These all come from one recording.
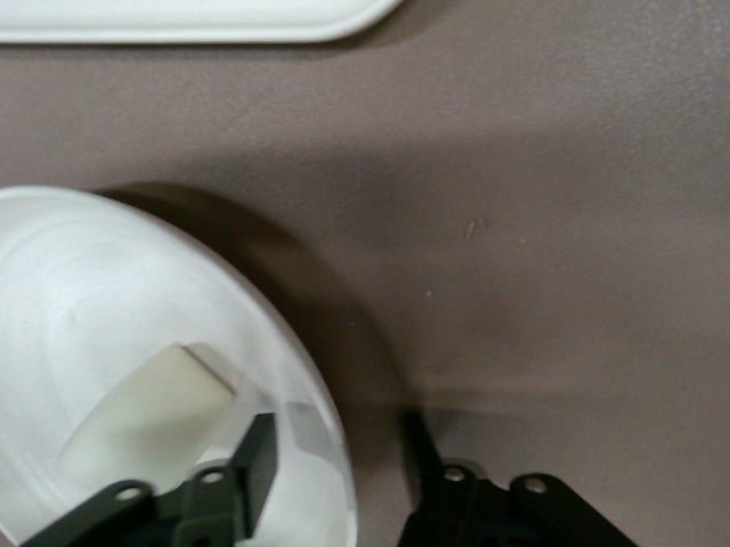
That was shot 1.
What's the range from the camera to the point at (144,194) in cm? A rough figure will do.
16 cm

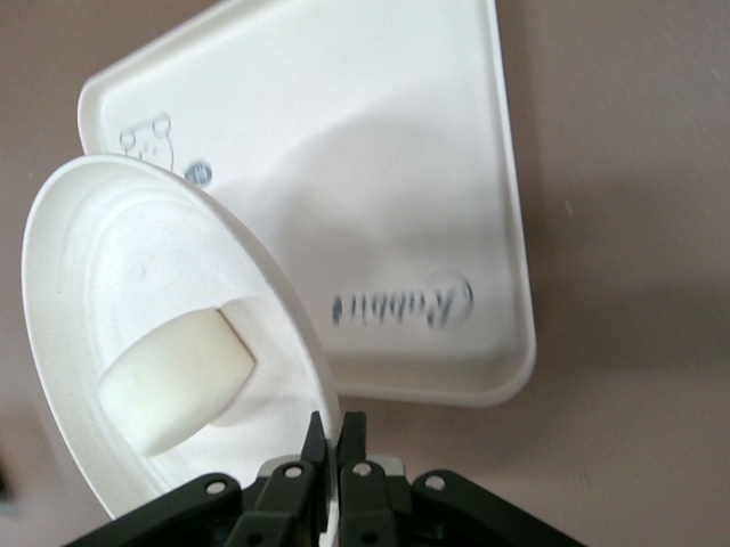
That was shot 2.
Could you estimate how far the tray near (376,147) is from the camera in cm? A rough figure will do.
22 cm

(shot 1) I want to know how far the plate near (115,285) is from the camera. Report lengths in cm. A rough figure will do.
16 cm

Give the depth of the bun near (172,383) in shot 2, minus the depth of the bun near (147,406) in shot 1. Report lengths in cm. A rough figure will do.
3 cm

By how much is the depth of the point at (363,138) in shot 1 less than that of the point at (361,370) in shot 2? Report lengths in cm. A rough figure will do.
13 cm

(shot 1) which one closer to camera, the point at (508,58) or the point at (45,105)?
the point at (508,58)

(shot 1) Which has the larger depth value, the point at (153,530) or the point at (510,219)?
the point at (510,219)

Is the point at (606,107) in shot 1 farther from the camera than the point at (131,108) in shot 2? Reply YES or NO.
NO

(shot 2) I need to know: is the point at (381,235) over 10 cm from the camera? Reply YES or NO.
YES

